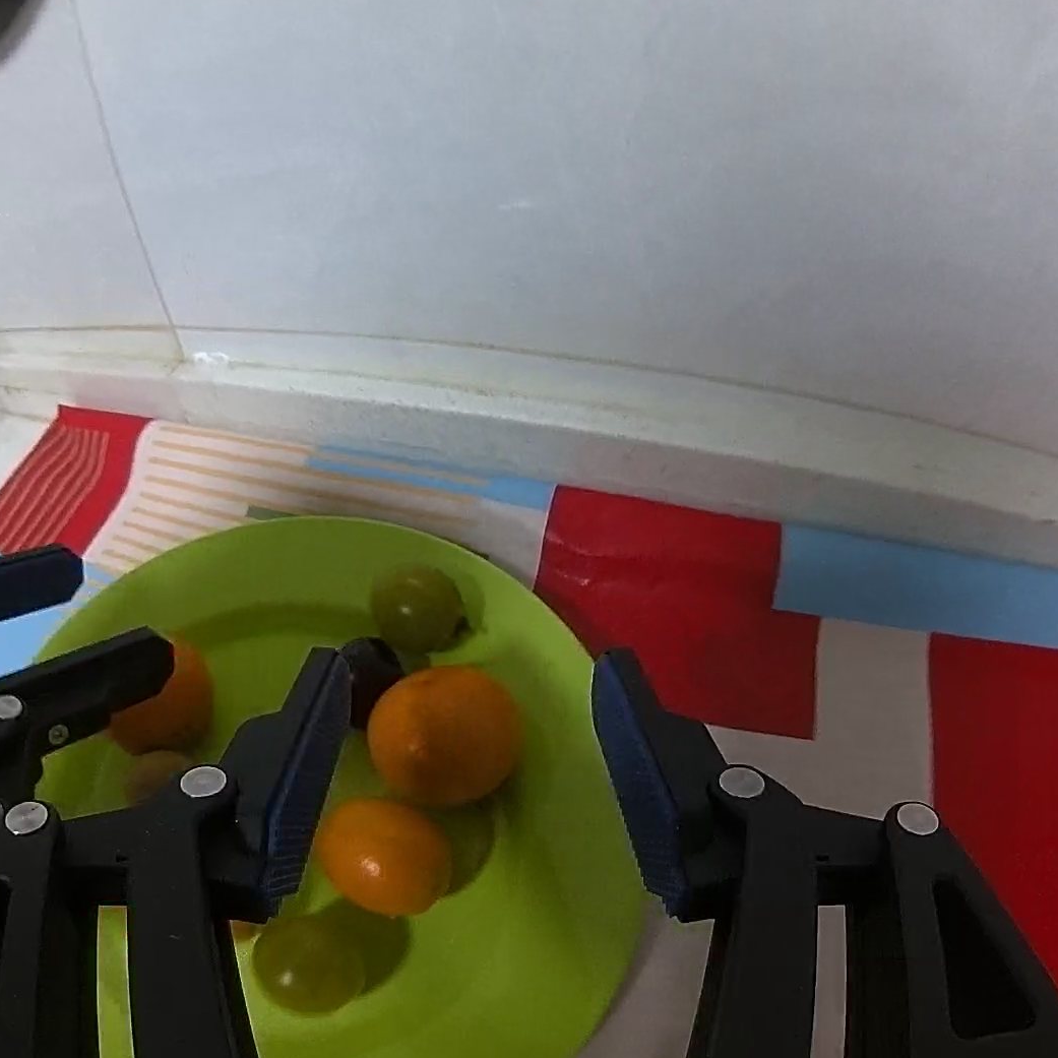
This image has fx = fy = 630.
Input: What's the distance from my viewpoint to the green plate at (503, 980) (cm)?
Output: 12.1 centimeters.
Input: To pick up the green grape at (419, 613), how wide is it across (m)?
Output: 0.026 meters.
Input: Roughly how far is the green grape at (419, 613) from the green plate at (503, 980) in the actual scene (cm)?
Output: 10.6 centimeters.
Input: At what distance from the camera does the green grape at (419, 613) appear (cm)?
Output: 17.7 centimeters.
